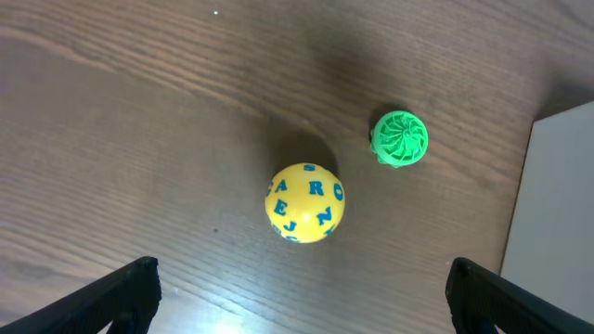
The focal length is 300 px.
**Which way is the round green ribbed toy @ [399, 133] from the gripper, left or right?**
Right.

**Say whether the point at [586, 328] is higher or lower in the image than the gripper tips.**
Lower.

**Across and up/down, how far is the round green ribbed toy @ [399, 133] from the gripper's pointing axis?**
0.092 m to the right, 0.021 m down.

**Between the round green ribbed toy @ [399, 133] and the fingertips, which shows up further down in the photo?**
The fingertips.

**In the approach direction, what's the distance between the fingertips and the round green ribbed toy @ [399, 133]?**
0.192 m.

